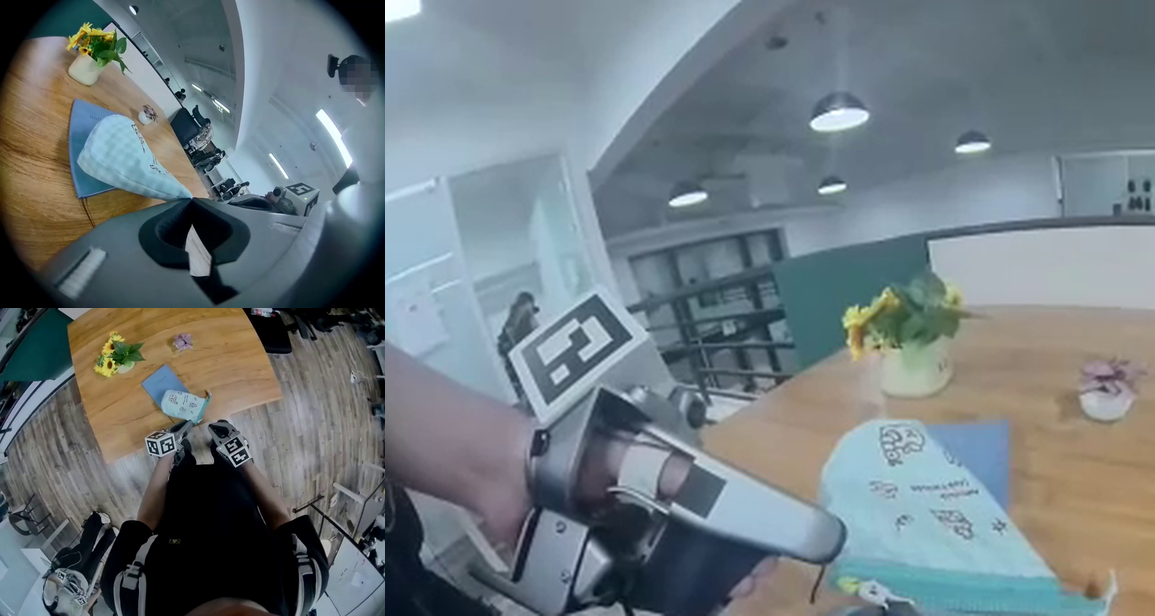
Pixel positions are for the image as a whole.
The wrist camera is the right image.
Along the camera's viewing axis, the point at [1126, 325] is 55.1 centimetres out.
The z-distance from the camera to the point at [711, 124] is 426.5 centimetres.
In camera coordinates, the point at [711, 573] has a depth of 16.3 centimetres.
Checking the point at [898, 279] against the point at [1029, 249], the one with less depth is the point at [1029, 249].
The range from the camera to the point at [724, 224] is 535.7 centimetres.
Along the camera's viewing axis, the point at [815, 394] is 64.3 centimetres out.
